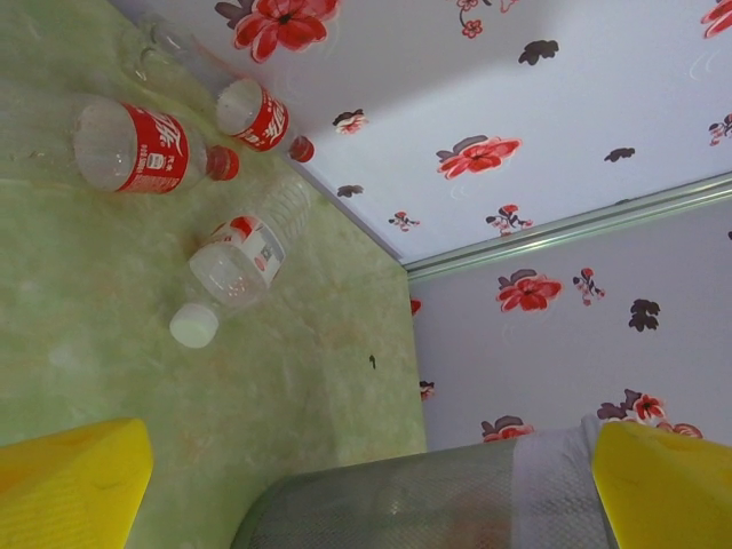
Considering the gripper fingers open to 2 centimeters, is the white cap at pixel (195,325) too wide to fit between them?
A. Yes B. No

A

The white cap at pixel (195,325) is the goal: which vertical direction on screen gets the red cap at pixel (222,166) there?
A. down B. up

A

